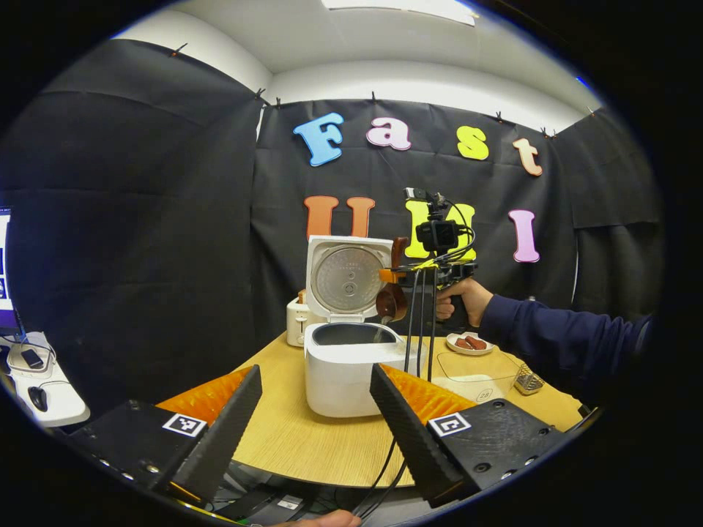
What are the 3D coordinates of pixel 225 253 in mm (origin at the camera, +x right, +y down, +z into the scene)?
(-499, -47, 836)

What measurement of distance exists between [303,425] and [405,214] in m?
0.933

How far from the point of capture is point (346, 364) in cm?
34.0

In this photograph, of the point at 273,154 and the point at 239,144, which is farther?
the point at 273,154

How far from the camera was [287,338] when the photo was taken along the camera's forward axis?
706 millimetres

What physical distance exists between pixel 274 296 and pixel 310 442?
0.790 metres

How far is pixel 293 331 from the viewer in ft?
2.267

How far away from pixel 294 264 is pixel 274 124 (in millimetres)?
853

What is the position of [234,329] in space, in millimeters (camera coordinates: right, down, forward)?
(-494, 325, 872)

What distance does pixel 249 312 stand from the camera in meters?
0.953

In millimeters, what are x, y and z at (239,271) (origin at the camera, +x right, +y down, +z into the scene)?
(-470, 36, 899)

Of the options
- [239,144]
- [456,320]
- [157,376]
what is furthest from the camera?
[239,144]

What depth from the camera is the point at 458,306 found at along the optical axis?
0.382 metres

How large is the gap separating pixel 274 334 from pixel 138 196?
87.8 cm

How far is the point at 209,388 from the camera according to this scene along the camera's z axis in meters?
0.089

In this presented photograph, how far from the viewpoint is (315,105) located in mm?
983

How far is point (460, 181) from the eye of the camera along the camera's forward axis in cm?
94.5

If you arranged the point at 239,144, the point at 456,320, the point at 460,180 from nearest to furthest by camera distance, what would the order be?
the point at 456,320, the point at 239,144, the point at 460,180

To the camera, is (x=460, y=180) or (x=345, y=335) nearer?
(x=345, y=335)

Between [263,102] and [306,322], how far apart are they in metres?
1.260

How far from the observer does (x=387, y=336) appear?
20.97 inches

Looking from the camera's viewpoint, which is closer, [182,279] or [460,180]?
[182,279]

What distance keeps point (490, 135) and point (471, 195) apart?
452mm
